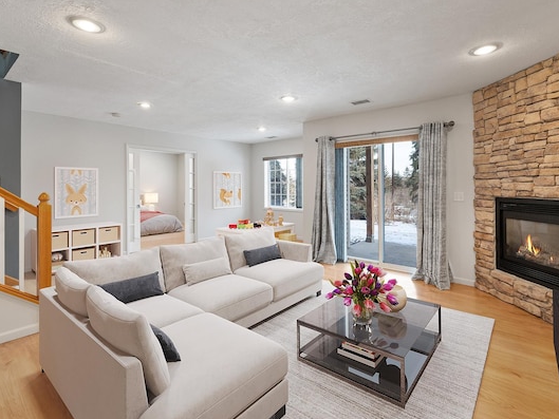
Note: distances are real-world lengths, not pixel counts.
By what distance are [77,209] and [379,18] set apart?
5.50 metres

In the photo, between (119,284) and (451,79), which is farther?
(451,79)

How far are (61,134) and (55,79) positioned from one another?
206cm

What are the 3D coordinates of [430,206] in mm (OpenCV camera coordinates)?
(2127, -46, 4178)

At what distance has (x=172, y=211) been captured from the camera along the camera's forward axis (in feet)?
34.1

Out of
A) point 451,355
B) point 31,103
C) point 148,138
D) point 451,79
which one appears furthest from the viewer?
point 148,138

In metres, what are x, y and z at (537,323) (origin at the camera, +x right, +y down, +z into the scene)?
(2.55, 1.12, 2.89)

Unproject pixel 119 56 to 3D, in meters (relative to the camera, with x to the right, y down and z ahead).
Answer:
(-1.47, -1.42, 2.93)

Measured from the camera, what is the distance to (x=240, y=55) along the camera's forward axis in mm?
2853

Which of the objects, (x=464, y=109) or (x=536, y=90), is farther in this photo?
(x=464, y=109)

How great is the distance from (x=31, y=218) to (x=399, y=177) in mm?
5865

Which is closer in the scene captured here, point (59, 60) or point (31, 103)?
point (59, 60)

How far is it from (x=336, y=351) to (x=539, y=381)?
1404mm

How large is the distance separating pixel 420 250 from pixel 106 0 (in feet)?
14.4

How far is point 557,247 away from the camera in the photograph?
2.97 meters

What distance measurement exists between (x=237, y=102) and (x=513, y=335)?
13.7 ft

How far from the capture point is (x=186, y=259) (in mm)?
3076

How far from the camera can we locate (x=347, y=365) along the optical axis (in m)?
2.22

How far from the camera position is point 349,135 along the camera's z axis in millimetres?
5101

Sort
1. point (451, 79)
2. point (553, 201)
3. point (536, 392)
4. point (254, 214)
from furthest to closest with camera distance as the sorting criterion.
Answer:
point (254, 214)
point (451, 79)
point (553, 201)
point (536, 392)

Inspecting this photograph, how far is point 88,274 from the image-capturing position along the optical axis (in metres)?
2.42

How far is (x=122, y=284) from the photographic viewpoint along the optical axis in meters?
2.48

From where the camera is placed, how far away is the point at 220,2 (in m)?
2.06
